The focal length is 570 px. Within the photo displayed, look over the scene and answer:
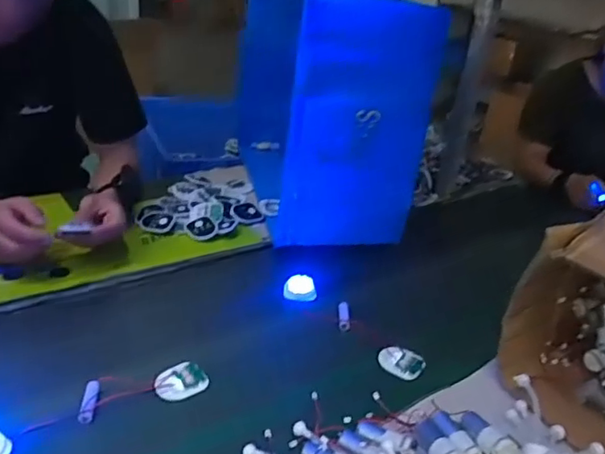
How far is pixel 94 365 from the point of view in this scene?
777 millimetres

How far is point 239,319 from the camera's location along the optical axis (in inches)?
32.42

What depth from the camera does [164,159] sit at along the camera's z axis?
142.0 centimetres

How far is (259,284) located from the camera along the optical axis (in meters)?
0.884

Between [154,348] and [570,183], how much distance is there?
1.096 metres

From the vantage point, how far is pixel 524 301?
27.68 inches

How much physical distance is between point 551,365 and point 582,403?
56 millimetres

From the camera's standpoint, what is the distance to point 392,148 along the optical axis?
3.043 feet

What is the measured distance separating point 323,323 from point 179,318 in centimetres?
20.3

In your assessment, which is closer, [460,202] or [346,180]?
[346,180]

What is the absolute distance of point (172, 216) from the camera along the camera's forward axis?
1.009 metres

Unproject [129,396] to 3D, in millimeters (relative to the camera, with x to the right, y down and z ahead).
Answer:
(-194, 191, 650)

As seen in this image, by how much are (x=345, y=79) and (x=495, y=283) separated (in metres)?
0.625

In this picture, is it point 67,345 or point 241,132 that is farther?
point 241,132

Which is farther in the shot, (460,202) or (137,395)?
(460,202)

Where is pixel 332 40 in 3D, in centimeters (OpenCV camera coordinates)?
(4.3, -26.7, 82.4)

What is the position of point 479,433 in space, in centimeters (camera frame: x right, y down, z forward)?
(18.0, 20.9, 58.0)

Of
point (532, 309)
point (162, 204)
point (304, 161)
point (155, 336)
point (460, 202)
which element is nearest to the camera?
point (532, 309)

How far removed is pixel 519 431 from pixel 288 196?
0.489 metres

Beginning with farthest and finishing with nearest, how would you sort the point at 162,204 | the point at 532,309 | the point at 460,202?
the point at 460,202, the point at 162,204, the point at 532,309

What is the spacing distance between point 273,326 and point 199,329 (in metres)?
0.104

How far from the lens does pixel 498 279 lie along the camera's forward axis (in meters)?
1.253

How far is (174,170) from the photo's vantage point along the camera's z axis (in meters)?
1.431
